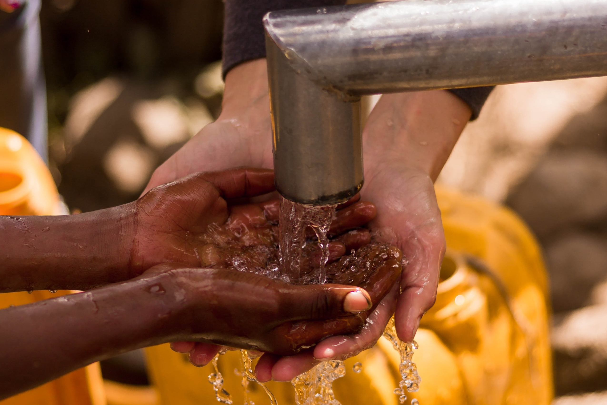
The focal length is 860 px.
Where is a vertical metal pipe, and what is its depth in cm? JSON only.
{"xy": [313, 138], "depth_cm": 51.6}
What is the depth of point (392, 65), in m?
0.484
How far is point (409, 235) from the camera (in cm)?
67.3
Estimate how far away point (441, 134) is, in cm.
75.6
